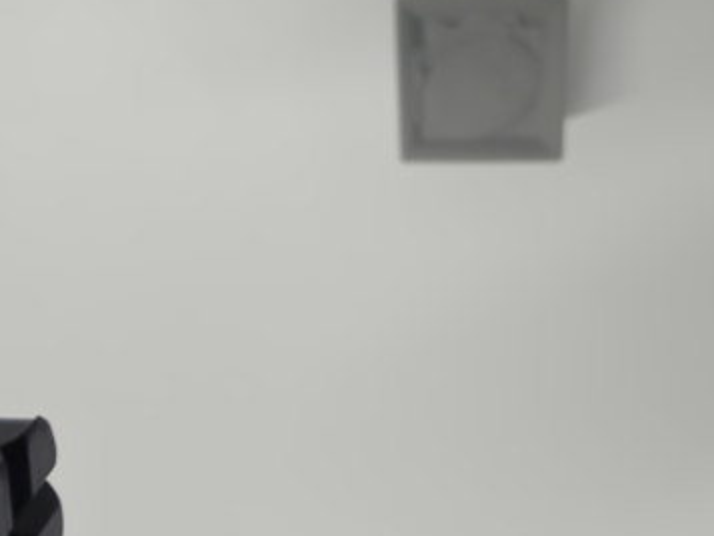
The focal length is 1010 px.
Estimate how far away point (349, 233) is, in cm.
39.4
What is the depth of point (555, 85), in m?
0.323
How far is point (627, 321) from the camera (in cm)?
40.4
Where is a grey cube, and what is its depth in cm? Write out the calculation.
Position in the image: (479, 41)
Endpoints: (401, 68), (565, 68)
Apparent size = 565 − 401 = 164 px
Real size ≈ 5.2 cm
Distance from the camera = focal length × real size ÷ apparent size = 1010 × 5.2 ÷ 164 = 32.0 cm
